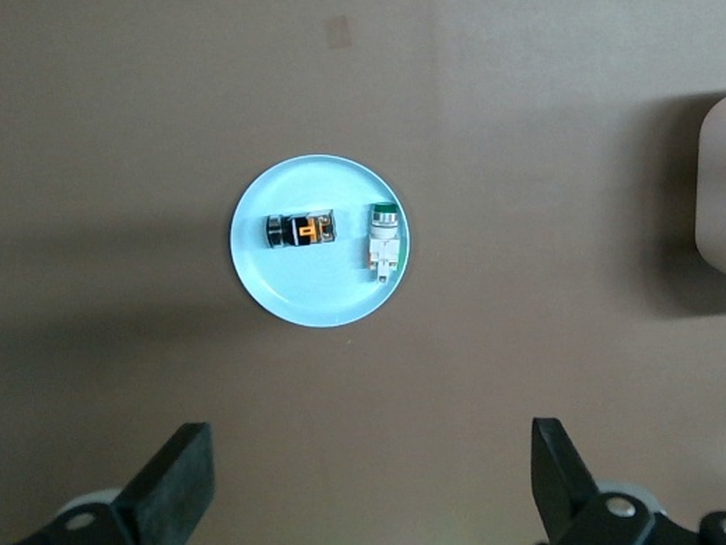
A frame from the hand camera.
<question>In order to align with the blue plate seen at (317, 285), should the arm translate left or right?</question>
<answer>left</answer>
<question>Which ways, and how much each, should the gripper shift so its fingertips land on the component seen at (301, 229)?</question>
<answer>left 100 mm / up 27 mm / forward 384 mm</answer>
<question>how far ahead along the gripper direction is the blue plate</question>
<answer>422 mm</answer>
